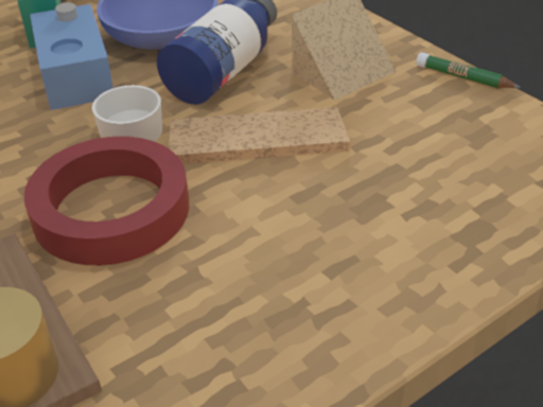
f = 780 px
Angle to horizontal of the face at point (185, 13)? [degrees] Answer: 30°
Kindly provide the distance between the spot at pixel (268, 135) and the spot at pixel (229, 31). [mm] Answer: 100 millimetres
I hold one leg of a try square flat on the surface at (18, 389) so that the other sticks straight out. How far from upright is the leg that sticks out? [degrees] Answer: 90°
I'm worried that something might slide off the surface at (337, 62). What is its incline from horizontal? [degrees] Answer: 44°
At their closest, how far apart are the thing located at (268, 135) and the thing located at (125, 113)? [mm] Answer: 6 millimetres
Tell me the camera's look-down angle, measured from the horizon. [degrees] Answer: 41°
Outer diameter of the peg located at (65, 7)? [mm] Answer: 17 millimetres
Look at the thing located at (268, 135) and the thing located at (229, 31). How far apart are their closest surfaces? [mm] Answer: 13 millimetres
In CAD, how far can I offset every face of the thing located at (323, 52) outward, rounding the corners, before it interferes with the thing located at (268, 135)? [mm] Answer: 10 millimetres
